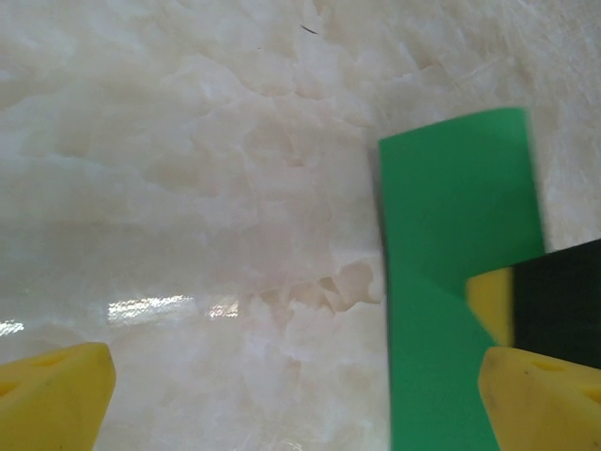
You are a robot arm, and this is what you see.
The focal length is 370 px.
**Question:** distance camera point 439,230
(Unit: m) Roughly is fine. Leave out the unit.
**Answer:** 0.20

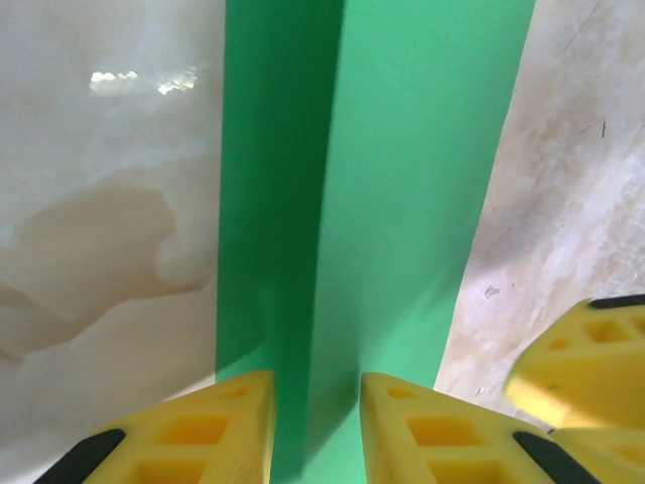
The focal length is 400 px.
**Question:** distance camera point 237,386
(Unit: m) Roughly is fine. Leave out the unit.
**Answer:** 0.08

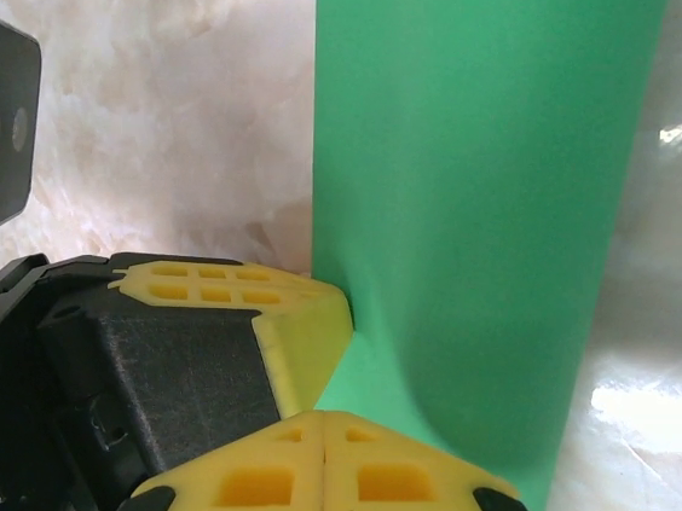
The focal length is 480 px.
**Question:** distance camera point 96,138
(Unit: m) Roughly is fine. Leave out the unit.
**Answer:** 0.21

